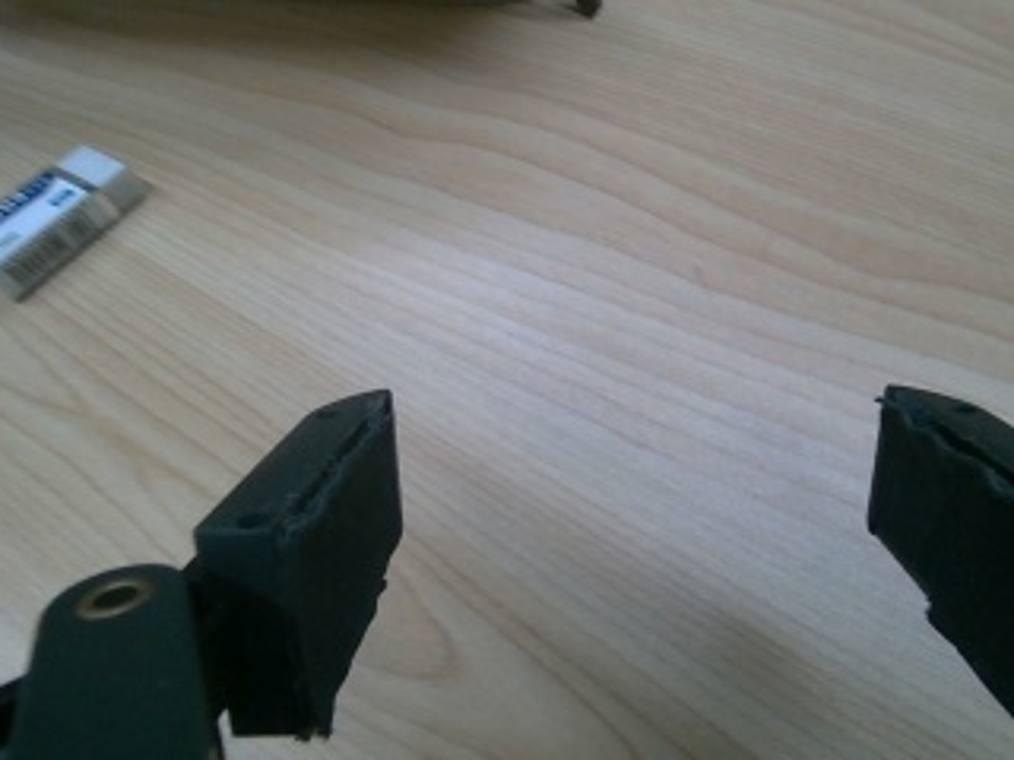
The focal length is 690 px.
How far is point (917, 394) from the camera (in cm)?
8.9
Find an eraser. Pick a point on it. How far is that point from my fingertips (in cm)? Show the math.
Where the fingertips would meet: at (630, 419), depth ≈ 11.2 cm
Eraser: at (36, 229), depth ≈ 16.5 cm
Forward = object depth - fingertip depth = 16.5 - 11.2 = 5.3 cm
Right of the fingertips ≈ -13.9 cm
Down from the fingertips ≈ -4.3 cm
Distance = sqrt(forward^2 + right^2 + down^2) = sqrt(5.3^2 + (-13.9)^2 + (-4.3)^2) = 15.5 cm
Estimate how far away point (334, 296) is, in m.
0.17
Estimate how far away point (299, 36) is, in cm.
22.2
